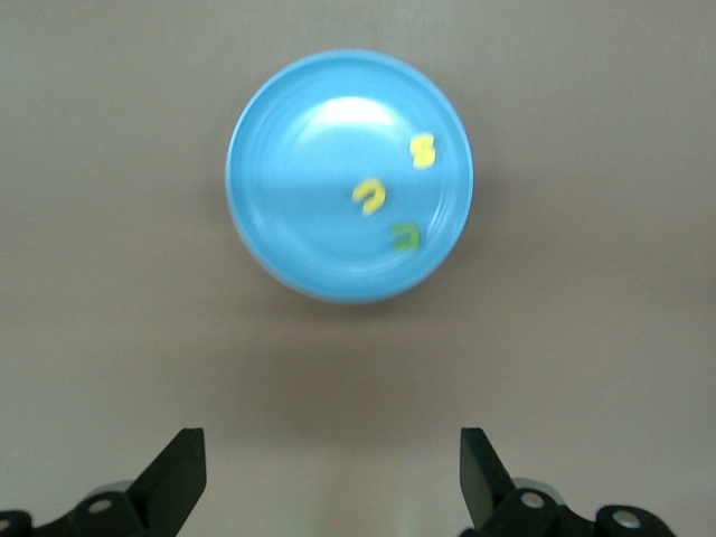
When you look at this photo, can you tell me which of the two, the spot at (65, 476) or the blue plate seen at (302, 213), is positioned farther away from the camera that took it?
spot at (65, 476)

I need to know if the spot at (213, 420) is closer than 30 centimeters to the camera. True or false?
false

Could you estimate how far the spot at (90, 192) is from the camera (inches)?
14.8

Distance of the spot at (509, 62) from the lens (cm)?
33.2

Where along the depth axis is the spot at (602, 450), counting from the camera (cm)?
46.6

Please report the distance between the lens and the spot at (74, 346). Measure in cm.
43.1

